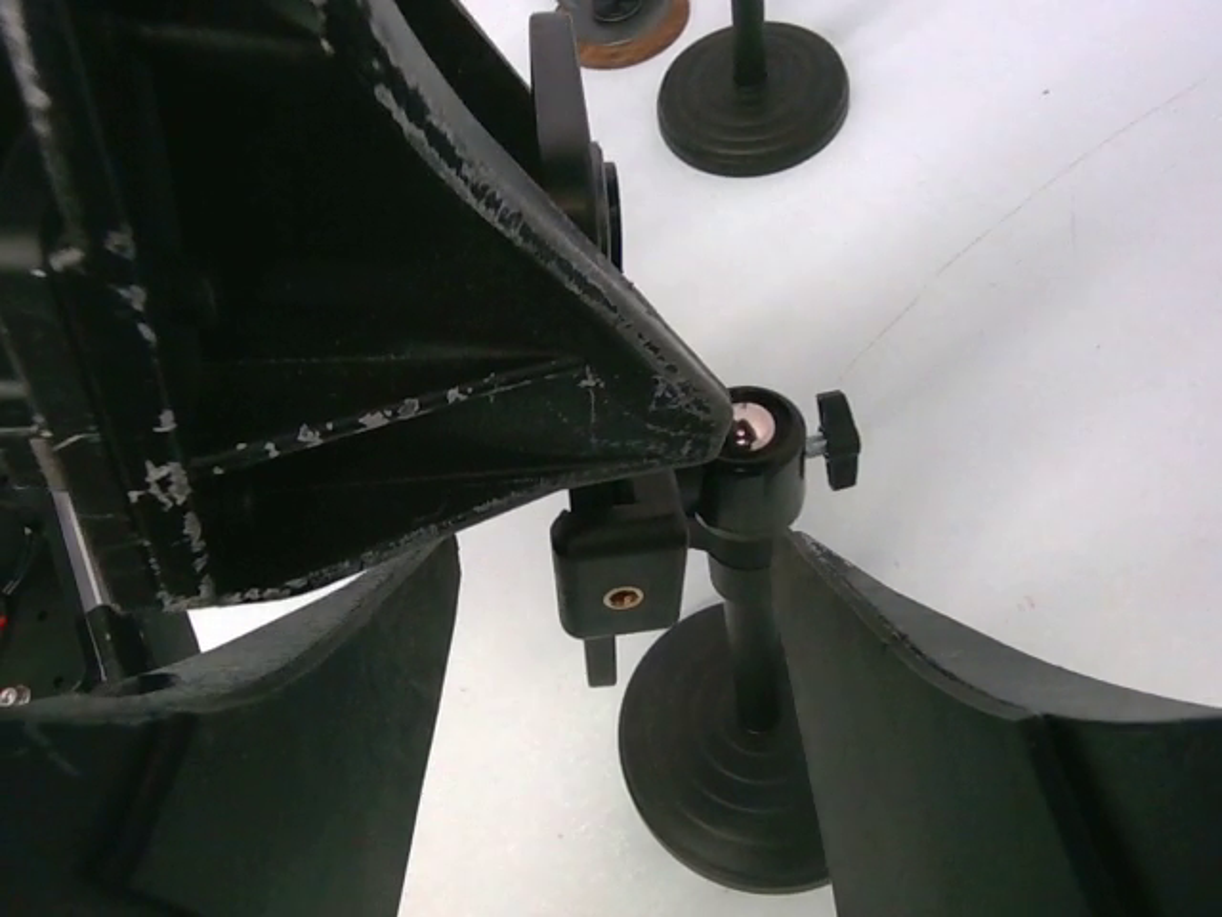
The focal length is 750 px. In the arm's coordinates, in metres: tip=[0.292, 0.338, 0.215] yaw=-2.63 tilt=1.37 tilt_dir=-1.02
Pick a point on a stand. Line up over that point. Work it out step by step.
Stand: pixel (753, 100)
Spot straight below the gripper: (613, 548)
Error right in the picture: about 0.048 m
Error up in the picture: about 0.329 m
Picture right, in the arm's axes = (cos(yaw), sin(yaw)) = (cos(-2.63), sin(-2.63)) = (-0.872, -0.490)
Picture up, in the arm's axes = (-sin(yaw), cos(yaw)) = (0.490, -0.872)
Move = error right * picture right + error up * picture up = 0.048 * (-0.872, -0.490) + 0.329 * (0.490, -0.872) = (0.119, -0.310) m
Goal = tip + move = (0.292, 0.338) + (0.119, -0.310) = (0.411, 0.028) m
Length of the move = sqrt(0.119^2 + (-0.310)^2) = 0.332 m
Lined up before moving (within 0.02 m)? 0.332 >= 0.02, so no
